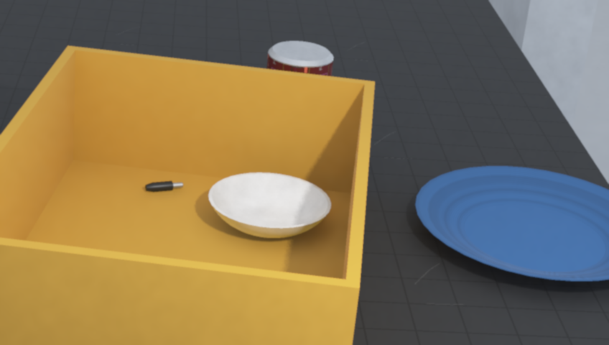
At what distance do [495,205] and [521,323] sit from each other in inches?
8.56

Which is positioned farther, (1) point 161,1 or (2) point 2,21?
(1) point 161,1

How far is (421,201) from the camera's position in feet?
3.995

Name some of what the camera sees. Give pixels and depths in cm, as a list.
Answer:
- plate [521, 221]: 124.2 cm
- plug [162, 186]: 122.2 cm

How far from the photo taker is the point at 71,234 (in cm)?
113.3

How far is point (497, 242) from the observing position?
119.5 centimetres

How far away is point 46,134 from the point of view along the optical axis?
114.6cm

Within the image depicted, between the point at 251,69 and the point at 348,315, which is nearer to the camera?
the point at 348,315

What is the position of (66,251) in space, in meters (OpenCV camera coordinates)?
(-0.163, 0.054, 0.869)

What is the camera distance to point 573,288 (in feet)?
3.731

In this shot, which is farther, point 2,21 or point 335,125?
point 2,21

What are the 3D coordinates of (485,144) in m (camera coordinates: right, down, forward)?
(0.202, -0.031, 1.417)

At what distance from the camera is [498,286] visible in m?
1.128

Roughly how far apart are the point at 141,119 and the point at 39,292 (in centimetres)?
39.2

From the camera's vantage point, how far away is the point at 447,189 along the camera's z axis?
1.260m

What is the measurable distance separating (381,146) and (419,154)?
42 millimetres

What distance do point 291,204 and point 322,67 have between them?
0.476ft

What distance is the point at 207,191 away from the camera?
1237 millimetres
